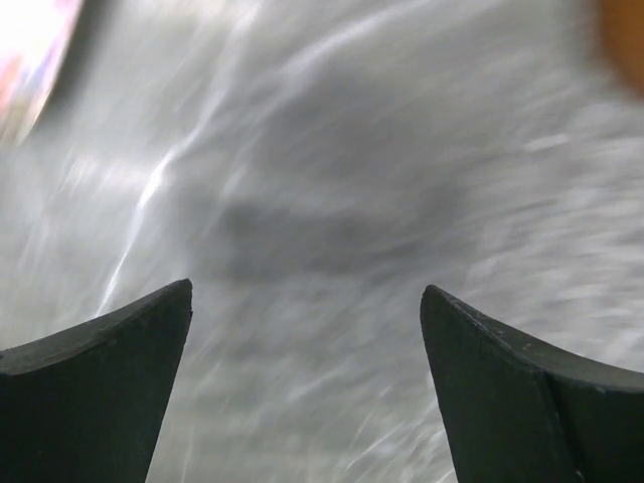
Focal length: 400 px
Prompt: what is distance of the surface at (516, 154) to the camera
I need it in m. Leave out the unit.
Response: 0.187

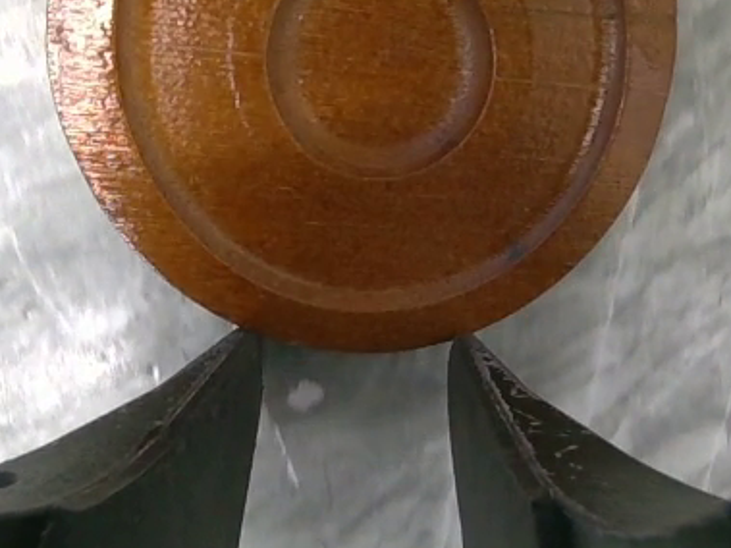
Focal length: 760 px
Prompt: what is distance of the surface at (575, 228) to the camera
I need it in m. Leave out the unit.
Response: 0.138

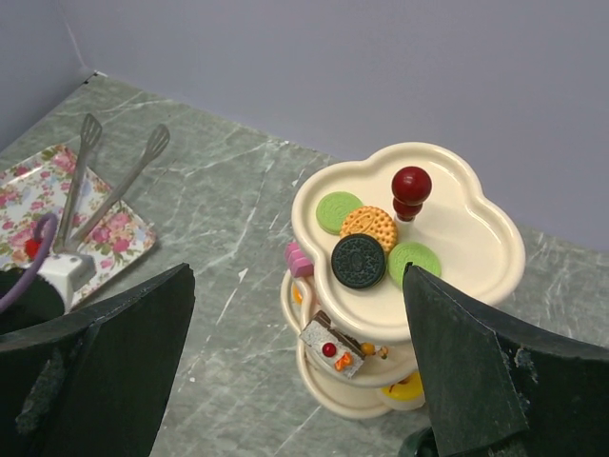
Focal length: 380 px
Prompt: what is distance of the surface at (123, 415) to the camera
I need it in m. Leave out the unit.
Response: 0.094

